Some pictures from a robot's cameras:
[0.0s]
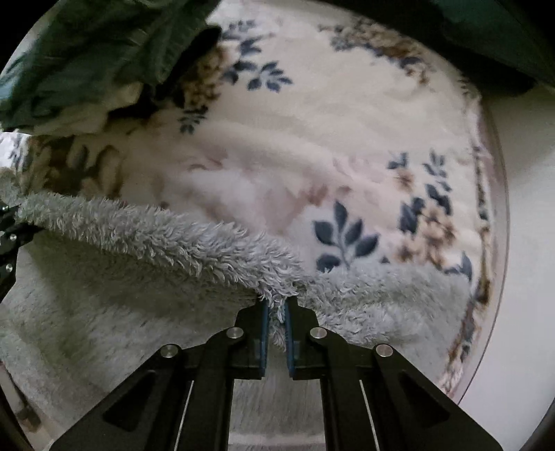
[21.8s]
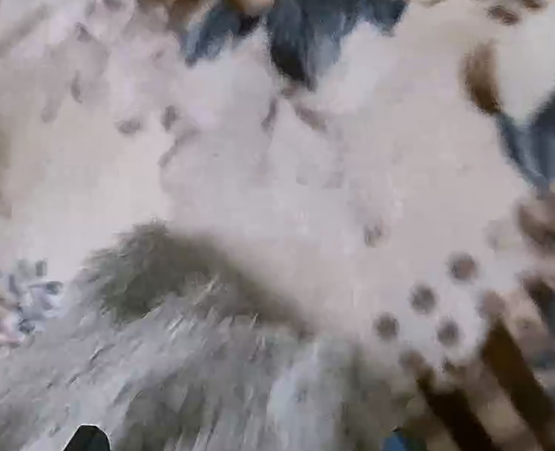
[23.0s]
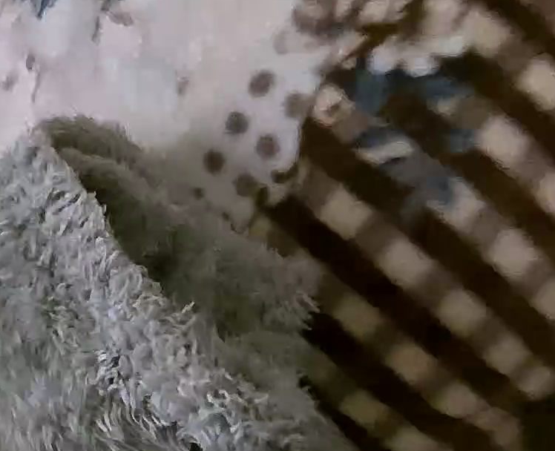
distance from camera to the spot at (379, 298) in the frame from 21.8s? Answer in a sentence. I'd say 245 mm.
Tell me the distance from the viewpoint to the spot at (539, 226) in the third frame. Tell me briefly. Depth: 212 mm.
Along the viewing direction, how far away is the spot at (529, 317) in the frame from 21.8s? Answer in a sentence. It's about 215 mm away.
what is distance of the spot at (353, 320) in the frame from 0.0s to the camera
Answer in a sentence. Its depth is about 90 mm.
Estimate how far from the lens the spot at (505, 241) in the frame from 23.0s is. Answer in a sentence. The spot at (505, 241) in the frame from 23.0s sits about 218 mm away.
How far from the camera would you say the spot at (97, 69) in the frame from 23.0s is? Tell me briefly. Roughly 295 mm.
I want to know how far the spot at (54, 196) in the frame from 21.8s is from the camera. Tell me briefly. 344 mm from the camera.
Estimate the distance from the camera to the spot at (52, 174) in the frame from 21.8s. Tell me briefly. Estimated at 344 mm.
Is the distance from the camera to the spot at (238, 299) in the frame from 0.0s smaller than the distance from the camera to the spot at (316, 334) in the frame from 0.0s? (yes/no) no
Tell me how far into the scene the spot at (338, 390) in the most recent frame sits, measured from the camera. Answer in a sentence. Its depth is about 256 mm.
